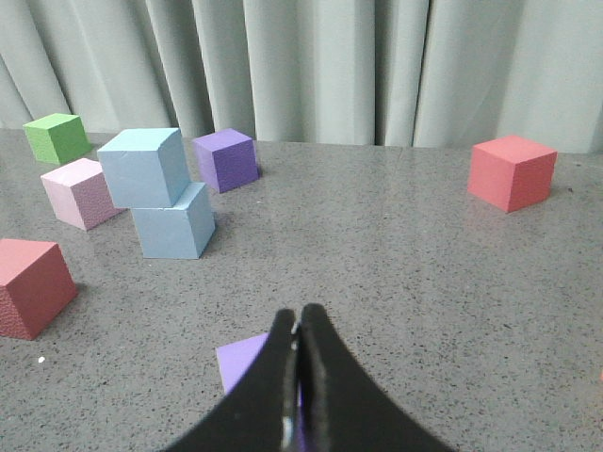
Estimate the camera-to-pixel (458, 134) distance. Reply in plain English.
It's roughly 68.6 cm from the lens.

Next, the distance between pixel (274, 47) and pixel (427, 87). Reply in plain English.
Best guess: 22.9 cm.

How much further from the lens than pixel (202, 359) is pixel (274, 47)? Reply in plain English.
About 32.2 cm.

